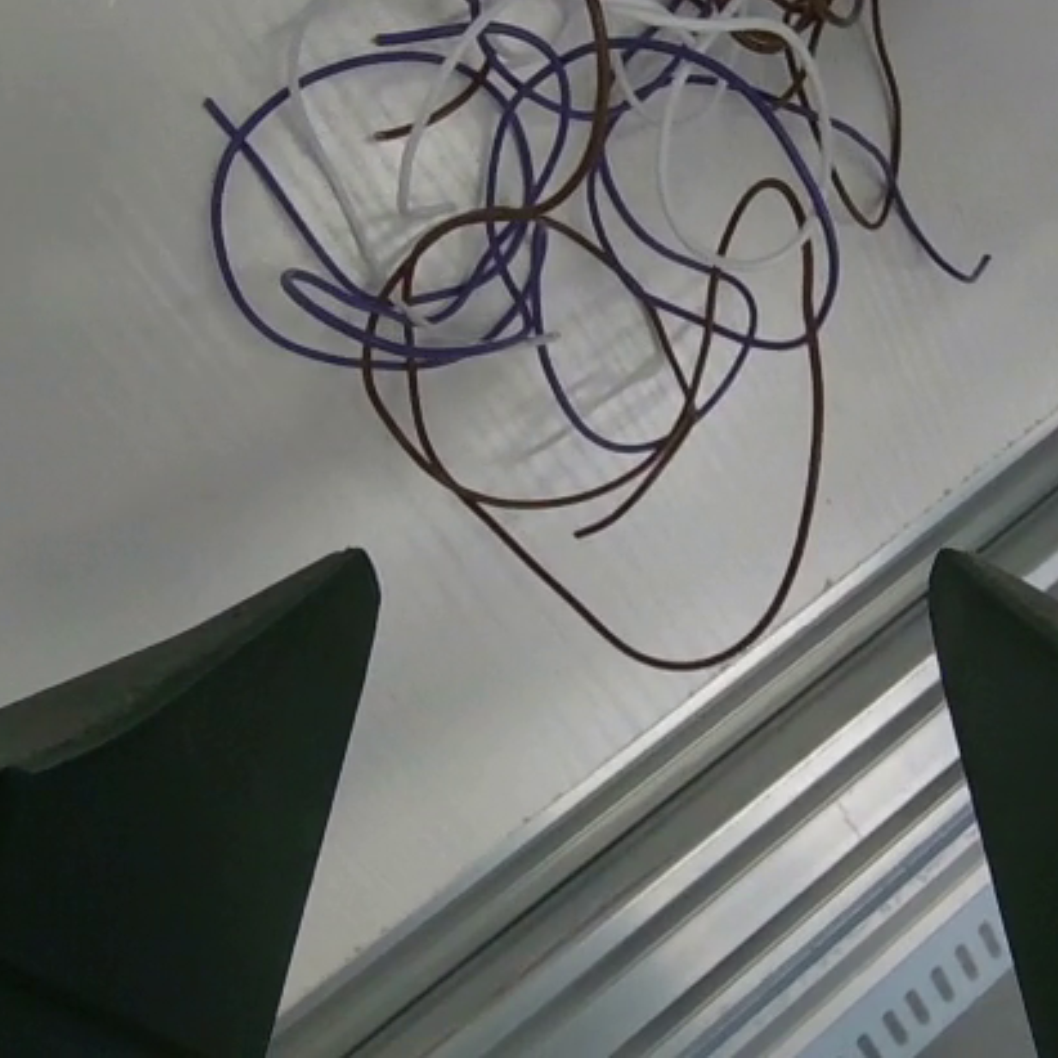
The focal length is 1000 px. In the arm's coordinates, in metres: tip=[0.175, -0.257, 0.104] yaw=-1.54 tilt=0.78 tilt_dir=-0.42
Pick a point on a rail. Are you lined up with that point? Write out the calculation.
Rail: at (861, 776)
Spot straight below the gripper: (464, 472)
Error right in the image: about 0.117 m
Error up in the image: about -0.103 m
Image right, in the arm's axes = (cos(yaw), sin(yaw)) = (cos(-1.54), sin(-1.54)) = (0.031, -1.000)
Image up, in the arm's axes = (-sin(yaw), cos(yaw)) = (1.000, 0.031)
Move = error right * image right + error up * image up = 0.117 * (0.031, -1.000) + (-0.103) * (1.000, 0.031) = (-0.099, -0.120) m
Goal = tip + move = (0.175, -0.257) + (-0.099, -0.120) = (0.076, -0.377) m
Length of the move = sqrt((-0.099)^2 + (-0.120)^2) = 0.156 m
Lined up (within 0.02 m)? 0.156 >= 0.02, so no
